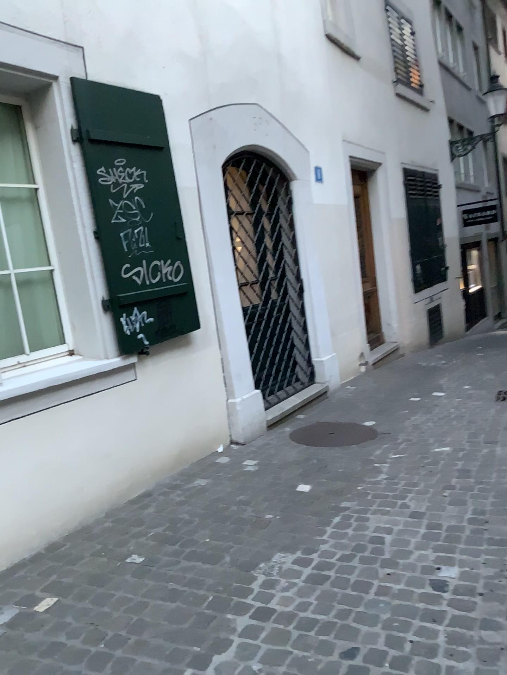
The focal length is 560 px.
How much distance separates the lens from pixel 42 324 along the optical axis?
3.44 metres

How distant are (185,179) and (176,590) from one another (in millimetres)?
2848

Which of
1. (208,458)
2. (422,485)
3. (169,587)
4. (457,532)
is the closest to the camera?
(169,587)

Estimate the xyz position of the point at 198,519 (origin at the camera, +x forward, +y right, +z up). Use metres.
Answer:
(3.14, -0.30, -1.06)

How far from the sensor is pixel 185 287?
4020mm

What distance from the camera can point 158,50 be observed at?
3965mm

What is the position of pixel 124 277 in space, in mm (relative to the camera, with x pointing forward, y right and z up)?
(3578, -815, 339)

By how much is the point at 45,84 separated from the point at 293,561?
2.96m

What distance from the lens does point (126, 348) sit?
359 centimetres

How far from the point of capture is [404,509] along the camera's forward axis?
3.01 meters

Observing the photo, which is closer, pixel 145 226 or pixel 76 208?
pixel 76 208

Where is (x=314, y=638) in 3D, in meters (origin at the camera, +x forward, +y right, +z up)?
(2.03, 0.22, -1.11)

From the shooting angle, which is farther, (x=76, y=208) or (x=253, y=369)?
(x=253, y=369)

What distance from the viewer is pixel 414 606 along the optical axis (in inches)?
84.4

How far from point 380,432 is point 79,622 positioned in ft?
9.27

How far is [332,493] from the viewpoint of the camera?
3.36 m

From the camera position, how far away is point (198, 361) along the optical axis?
4254 millimetres

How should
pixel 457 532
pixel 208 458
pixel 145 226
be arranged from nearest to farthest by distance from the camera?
pixel 457 532 → pixel 145 226 → pixel 208 458

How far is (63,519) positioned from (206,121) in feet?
10.1

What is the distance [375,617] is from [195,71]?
389 cm

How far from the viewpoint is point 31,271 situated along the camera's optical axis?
11.2 ft

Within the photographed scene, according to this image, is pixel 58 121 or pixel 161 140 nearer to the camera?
pixel 58 121

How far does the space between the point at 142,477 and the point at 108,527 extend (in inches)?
22.6
